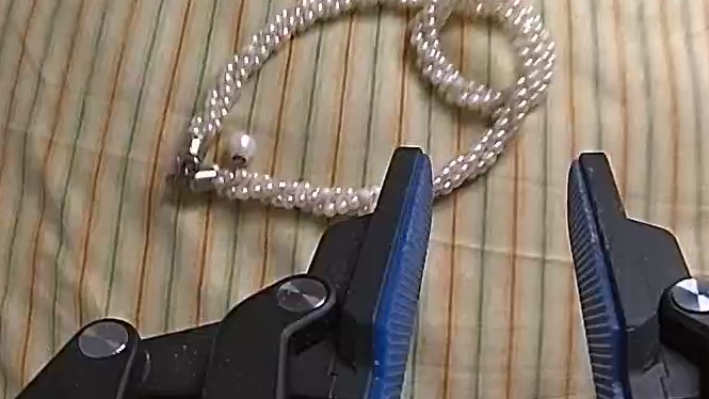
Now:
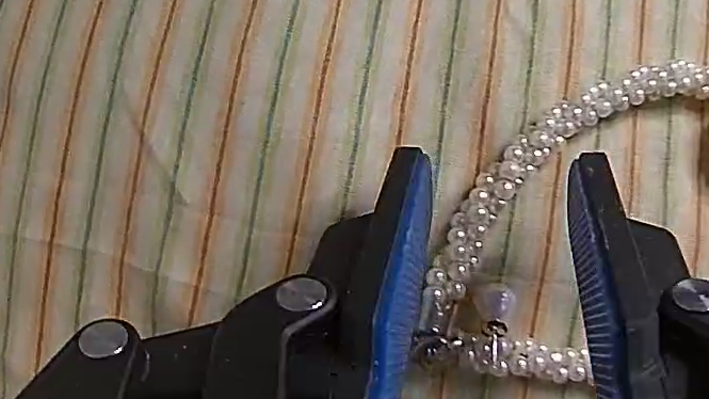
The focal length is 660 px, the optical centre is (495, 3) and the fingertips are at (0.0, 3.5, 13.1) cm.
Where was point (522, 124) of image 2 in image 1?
[261, 25]
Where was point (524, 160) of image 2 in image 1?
[259, 46]
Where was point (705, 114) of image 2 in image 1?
[409, 18]
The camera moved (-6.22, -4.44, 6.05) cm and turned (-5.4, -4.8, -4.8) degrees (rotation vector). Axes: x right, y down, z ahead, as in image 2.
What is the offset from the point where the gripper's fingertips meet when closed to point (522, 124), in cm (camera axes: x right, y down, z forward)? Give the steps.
In image 1: (261, 25)
Lens distortion: small
Corrected for the turn = (261, 25) rotated by (5.4, 4.8, 4.8) degrees = (323, -54)
Parallax in x = 323 − 522 = -199 px
Pixels from centre = 323 − 495 = -172 px
Depth = (focal length × move right − pixels from centre × move ahead) ÷ parallax = (660 × (-6.22) − (-172) × 6.05) ÷ (-199) = (-4105.2 − (-1040.6)) ÷ (-199) = -3064.6 ÷ (-199) = 15.4 cm
Right of the camera = (x − centre x) × depth ÷ focal length = (522 − 495) × 15.4 ÷ 660 = 0.6 cm
Down from the camera = (y − centre y) × depth ÷ focal length = (124 − 3) × 15.4 ÷ 660 = 2.8 cm
From the fingertips = (right, down, depth) − fingertips = (0.6, 2.8, 15.4) − (0.0, 3.5, 13.1) = (0.6, -0.7, 2.3) cm
If I closed now, would that point be between the fingertips? no
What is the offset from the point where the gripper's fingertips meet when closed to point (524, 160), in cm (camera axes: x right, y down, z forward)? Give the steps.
In image 1: (259, 46)
Lens distortion: too large to triangulate
Depth ≈ 14.1 cm
Right of the camera = (x − centre x) × depth ÷ focal length = (524 − 495) × 14.1 ÷ 660 = 0.6 cm
Down from the camera = (y − centre y) × depth ÷ focal length = (160 − 3) × 14.1 ÷ 660 = 3.4 cm
From the fingertips = (right, down, depth) − fingertips = (0.6, 3.4, 14.1) − (0.0, 3.5, 13.1) = (0.6, -0.1, 1.0) cm
If I closed now, would that point be between the fingertips? maybe
